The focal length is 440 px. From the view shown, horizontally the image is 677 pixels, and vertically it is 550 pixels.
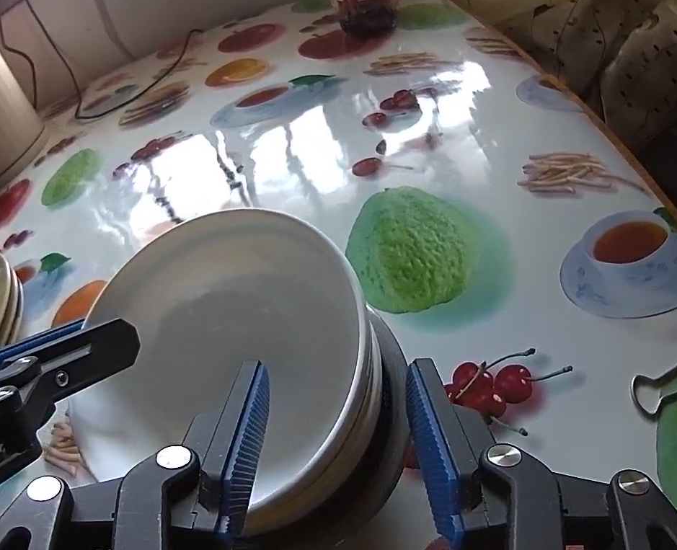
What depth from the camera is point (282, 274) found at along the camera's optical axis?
15.6cm

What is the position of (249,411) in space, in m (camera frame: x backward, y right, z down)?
(-0.094, -0.020, 0.030)

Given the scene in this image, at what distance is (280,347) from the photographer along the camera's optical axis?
0.15m

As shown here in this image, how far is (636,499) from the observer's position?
0.194 feet

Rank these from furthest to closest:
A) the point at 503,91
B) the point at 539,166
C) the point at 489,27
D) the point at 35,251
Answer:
the point at 489,27 > the point at 35,251 > the point at 503,91 > the point at 539,166

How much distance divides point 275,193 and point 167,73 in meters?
0.35

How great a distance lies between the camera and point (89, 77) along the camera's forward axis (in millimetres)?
620

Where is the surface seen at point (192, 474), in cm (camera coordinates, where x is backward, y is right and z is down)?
(-7.3, -2.7, 3.7)

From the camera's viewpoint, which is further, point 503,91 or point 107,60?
point 107,60

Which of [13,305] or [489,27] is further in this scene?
[489,27]

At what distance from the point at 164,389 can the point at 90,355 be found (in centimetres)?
3.5

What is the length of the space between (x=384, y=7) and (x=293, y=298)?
397mm

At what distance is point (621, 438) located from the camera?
153 millimetres

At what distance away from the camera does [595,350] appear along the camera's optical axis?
0.593ft

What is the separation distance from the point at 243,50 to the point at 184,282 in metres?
0.44

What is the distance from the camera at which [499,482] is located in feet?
0.23

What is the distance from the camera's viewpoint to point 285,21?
53.2cm

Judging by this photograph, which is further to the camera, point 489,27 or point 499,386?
point 489,27

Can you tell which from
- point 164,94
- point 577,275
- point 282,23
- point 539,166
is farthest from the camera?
point 282,23

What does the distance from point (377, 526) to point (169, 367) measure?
10.6 centimetres

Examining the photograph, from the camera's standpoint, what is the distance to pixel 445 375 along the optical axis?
0.642ft

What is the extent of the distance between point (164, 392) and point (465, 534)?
0.12 m

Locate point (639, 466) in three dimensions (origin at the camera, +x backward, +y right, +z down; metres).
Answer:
(-0.143, 0.127, 0.083)
